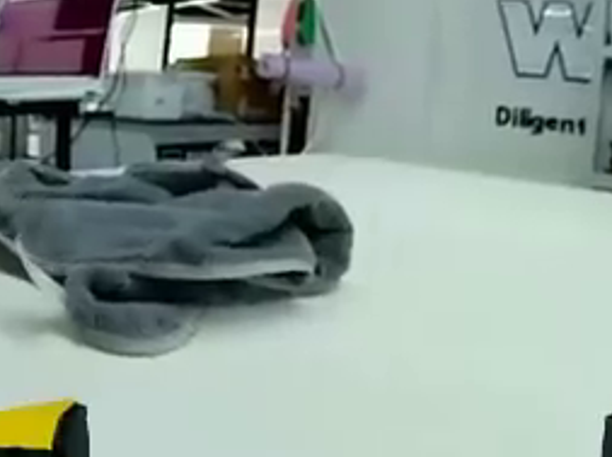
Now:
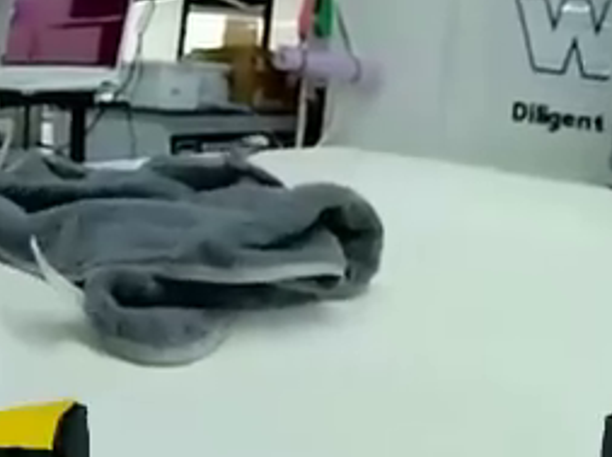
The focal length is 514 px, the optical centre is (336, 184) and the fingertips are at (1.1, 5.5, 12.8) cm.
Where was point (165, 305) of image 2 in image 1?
[141, 300]
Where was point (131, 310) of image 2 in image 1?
[108, 304]
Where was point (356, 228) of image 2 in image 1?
[325, 226]
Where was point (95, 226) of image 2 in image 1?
[75, 226]
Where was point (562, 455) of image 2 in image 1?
[553, 456]
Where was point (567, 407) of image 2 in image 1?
[557, 408]
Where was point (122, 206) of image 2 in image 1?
[101, 208]
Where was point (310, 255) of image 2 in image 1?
[280, 252]
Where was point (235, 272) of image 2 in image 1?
[205, 268]
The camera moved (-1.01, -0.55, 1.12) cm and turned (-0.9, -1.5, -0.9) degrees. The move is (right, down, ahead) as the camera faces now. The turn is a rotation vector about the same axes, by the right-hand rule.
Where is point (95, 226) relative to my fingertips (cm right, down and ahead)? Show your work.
Same point in image 1: (75, 226)
Lens distortion: too large to triangulate
Depth by eye ≈ 32.5 cm
Right of the camera ≈ -16.6 cm
Down from the camera ≈ 2.8 cm
Offset = (right, down, depth) - fingertips = (-16.6, 2.8, 32.5) - (1.1, 5.5, 12.8) = (-17.7, -2.7, 19.7) cm
Between the fingers? no
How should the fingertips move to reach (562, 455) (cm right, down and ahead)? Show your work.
Same point in image 1: (553, 456)
Lens distortion: too large to triangulate
Depth by eye ≈ 17.3 cm
Right of the camera ≈ 9.2 cm
Down from the camera ≈ 11.0 cm
Offset = (right, down, depth) - fingertips = (9.2, 11.0, 17.3) - (1.1, 5.5, 12.8) = (8.1, 5.5, 4.5) cm
Between the fingers? no
